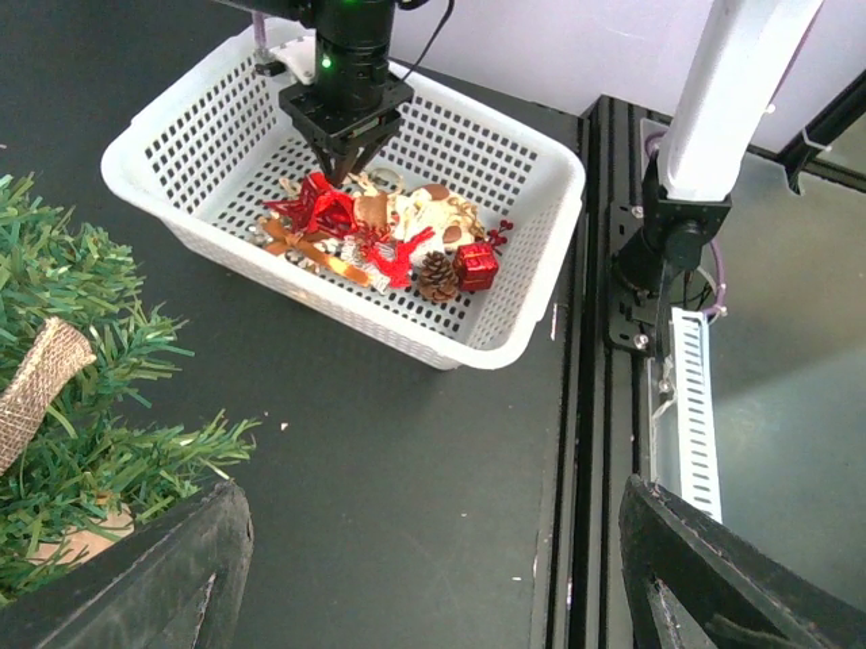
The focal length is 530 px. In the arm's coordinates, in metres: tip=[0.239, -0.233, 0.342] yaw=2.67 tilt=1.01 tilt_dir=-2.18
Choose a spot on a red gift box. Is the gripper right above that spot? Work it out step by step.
Red gift box: at (476, 267)
Where the gripper would land: (344, 612)
Gap right in the picture ~ 0.094 m
Gap up in the picture ~ 0.287 m
Picture right, in the arm's axes = (cos(yaw), sin(yaw)) = (cos(2.67), sin(2.67)) = (-0.891, 0.454)
Picture up, in the arm's axes = (-sin(yaw), cos(yaw)) = (-0.454, -0.891)
Move = gap right * picture right + gap up * picture up = 0.094 * (-0.891, 0.454) + 0.287 * (-0.454, -0.891) = (-0.214, -0.213) m
New position = tip + move = (0.239, -0.233) + (-0.214, -0.213) = (0.025, -0.446) m
Length of the move = sqrt((-0.214)**2 + (-0.213)**2) = 0.302 m
Lined up (within 0.02 m)? 0.302 >= 0.02, so no
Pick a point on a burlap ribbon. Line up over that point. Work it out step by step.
Burlap ribbon: at (58, 352)
Where the gripper would land: (344, 612)
Gap right in the picture ~ -0.103 m
Gap up in the picture ~ 0.053 m
Picture right, in the arm's axes = (cos(yaw), sin(yaw)) = (cos(2.67), sin(2.67)) = (-0.891, 0.454)
Picture up, in the arm's axes = (-sin(yaw), cos(yaw)) = (-0.454, -0.891)
Move = gap right * picture right + gap up * picture up = -0.103 * (-0.891, 0.454) + 0.053 * (-0.454, -0.891) = (0.068, -0.094) m
New position = tip + move = (0.239, -0.233) + (0.068, -0.094) = (0.307, -0.327) m
Length of the move = sqrt(0.068**2 + (-0.094)**2) = 0.116 m
Lined up to begin with (within 0.02 m)? 0.116 >= 0.02, so no
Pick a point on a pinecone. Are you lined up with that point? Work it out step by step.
Pinecone: at (437, 283)
Where the gripper would land: (344, 612)
Gap right in the picture ~ 0.059 m
Gap up in the picture ~ 0.271 m
Picture right, in the arm's axes = (cos(yaw), sin(yaw)) = (cos(2.67), sin(2.67)) = (-0.891, 0.454)
Picture up, in the arm's axes = (-sin(yaw), cos(yaw)) = (-0.454, -0.891)
Move = gap right * picture right + gap up * picture up = 0.059 * (-0.891, 0.454) + 0.271 * (-0.454, -0.891) = (-0.176, -0.215) m
New position = tip + move = (0.239, -0.233) + (-0.176, -0.215) = (0.063, -0.448) m
Length of the move = sqrt((-0.176)**2 + (-0.215)**2) = 0.278 m
Lined up (within 0.02 m)? 0.278 >= 0.02, so no
